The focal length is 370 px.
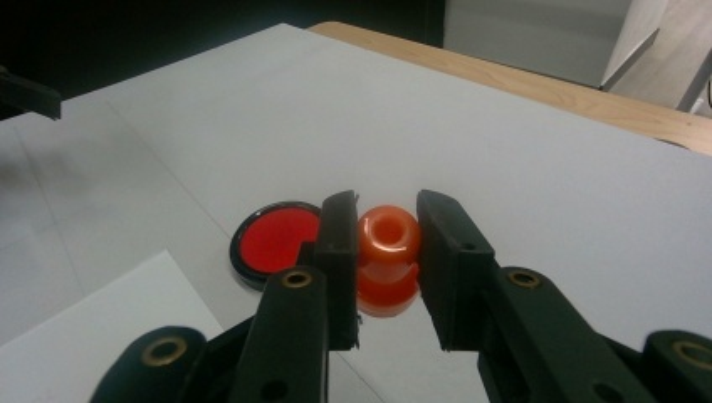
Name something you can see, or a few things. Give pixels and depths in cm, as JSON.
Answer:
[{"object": "disc", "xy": [276, 242], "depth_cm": 23.5}, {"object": "spool", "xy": [387, 256], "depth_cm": 9.4}]

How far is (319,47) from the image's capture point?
50.5 centimetres

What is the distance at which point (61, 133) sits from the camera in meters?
0.39

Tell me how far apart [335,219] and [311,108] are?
0.32 metres

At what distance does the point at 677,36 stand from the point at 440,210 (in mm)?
2613

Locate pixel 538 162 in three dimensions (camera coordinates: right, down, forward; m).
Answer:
(0.145, -0.031, 0.288)

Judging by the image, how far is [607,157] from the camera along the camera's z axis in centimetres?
28.5

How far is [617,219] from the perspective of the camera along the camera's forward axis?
0.783 feet

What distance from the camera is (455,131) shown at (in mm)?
330

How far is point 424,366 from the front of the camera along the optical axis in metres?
0.18

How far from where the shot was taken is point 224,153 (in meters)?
0.34

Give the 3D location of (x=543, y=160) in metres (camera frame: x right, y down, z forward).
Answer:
(0.149, -0.032, 0.289)

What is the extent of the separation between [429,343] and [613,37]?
163.9 cm

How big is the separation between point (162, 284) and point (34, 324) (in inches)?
2.95

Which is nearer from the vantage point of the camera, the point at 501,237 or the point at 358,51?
the point at 501,237

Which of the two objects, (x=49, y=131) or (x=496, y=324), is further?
(x=49, y=131)

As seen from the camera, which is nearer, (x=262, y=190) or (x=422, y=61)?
(x=262, y=190)

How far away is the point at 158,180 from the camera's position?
0.32 m
